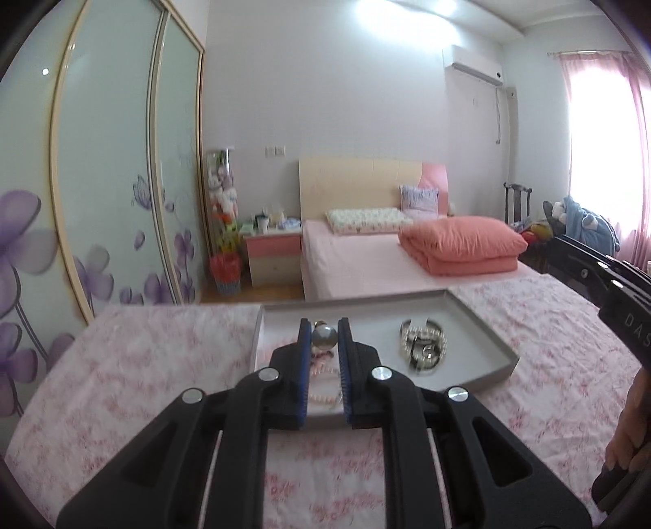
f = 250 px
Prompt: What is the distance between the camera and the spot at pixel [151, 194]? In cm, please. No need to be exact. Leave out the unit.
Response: 117

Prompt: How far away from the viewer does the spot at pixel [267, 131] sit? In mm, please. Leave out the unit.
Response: 1942

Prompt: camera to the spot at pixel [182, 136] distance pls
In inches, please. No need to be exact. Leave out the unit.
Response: 59

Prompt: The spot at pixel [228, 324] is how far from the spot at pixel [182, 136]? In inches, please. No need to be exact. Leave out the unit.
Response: 71

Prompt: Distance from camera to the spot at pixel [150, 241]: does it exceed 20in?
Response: yes

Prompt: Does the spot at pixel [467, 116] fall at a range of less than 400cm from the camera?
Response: yes

